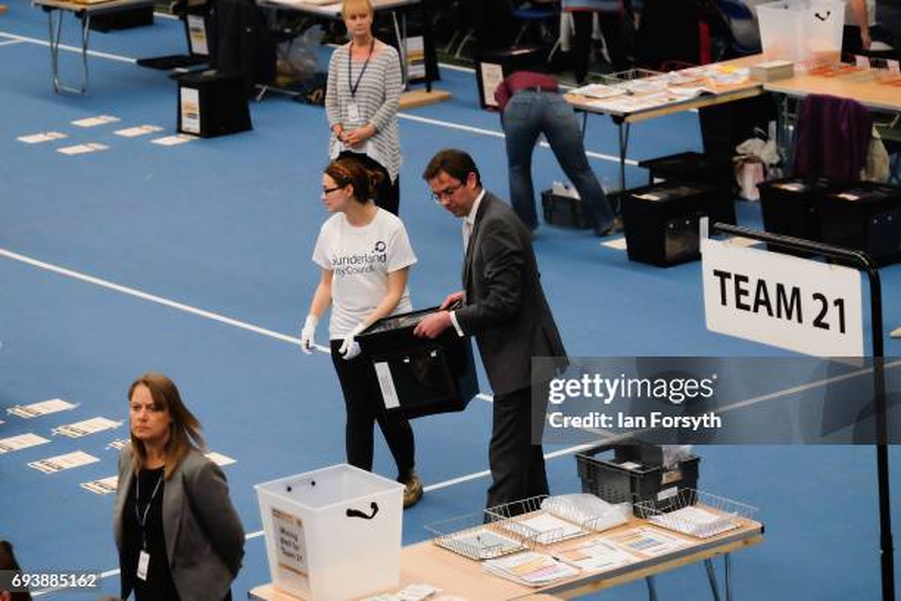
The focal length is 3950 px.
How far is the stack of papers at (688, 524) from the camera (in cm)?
1518.4
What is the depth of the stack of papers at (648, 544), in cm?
1490.2
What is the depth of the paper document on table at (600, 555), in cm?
1465.6
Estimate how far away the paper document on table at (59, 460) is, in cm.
2120.3
